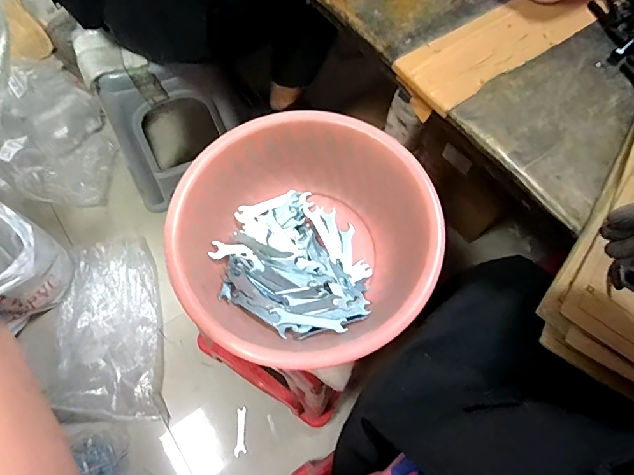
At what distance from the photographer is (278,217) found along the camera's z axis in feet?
2.189

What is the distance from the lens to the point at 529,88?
55.2 cm

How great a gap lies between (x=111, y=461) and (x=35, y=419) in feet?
2.869

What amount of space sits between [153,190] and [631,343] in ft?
3.725

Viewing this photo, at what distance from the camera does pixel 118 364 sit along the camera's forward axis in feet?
3.405

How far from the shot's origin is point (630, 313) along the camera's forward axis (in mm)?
400

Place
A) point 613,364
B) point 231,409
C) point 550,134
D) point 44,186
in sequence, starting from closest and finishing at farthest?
point 613,364 < point 550,134 < point 231,409 < point 44,186

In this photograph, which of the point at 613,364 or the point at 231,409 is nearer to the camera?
the point at 613,364

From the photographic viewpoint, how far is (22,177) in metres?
1.283

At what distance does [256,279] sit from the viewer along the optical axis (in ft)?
1.996

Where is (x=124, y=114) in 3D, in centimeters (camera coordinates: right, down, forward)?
(-47.2, -30.2, 95.9)

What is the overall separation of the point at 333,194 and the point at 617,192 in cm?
39.4

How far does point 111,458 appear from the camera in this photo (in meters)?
0.960

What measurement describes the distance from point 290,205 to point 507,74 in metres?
0.372

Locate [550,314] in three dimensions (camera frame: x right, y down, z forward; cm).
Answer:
(23.0, 7.7, 40.1)

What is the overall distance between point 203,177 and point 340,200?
0.239 m

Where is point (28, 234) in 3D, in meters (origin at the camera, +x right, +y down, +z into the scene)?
(-0.744, -0.007, 1.000)

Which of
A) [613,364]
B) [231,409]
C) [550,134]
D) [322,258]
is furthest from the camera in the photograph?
[231,409]

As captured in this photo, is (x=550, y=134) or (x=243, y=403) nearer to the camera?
(x=550, y=134)

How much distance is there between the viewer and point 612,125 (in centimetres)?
53.4

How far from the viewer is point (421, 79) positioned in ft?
1.838

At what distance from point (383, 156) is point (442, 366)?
1.013 ft

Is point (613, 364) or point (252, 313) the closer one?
point (613, 364)
